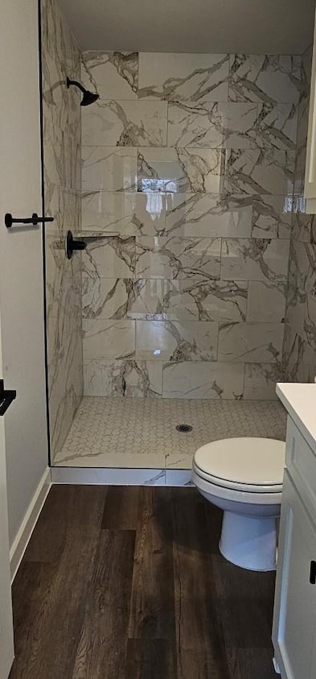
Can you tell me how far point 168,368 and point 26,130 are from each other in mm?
1991

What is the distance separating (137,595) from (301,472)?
0.96 meters

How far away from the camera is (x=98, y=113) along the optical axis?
2.99 meters

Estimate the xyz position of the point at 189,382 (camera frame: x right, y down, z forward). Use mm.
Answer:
(219, 279, 3479)

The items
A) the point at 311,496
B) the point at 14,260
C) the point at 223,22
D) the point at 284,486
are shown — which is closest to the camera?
the point at 311,496

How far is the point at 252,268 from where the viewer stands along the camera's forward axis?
3.27 meters

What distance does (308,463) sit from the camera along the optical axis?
120cm

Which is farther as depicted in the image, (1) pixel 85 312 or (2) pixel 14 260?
(1) pixel 85 312

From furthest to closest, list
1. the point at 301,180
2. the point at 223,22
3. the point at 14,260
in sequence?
the point at 301,180, the point at 223,22, the point at 14,260

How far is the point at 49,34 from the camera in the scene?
2063mm

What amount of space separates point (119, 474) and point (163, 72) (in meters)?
2.41

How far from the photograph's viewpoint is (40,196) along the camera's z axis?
2.10 metres

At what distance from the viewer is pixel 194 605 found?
1863mm

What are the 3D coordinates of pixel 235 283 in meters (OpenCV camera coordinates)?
(0.53, -0.39, 3.30)

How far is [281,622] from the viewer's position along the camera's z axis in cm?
148

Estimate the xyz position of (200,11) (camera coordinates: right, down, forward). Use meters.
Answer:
(0.21, -1.60, 2.21)

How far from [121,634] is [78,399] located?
1.71 m

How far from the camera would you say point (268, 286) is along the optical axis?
3.30 meters

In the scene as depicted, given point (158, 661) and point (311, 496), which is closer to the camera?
point (311, 496)

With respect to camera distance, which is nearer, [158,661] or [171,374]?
[158,661]

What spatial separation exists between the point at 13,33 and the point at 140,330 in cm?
208

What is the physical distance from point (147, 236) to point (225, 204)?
56cm

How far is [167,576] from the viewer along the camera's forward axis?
1991 mm
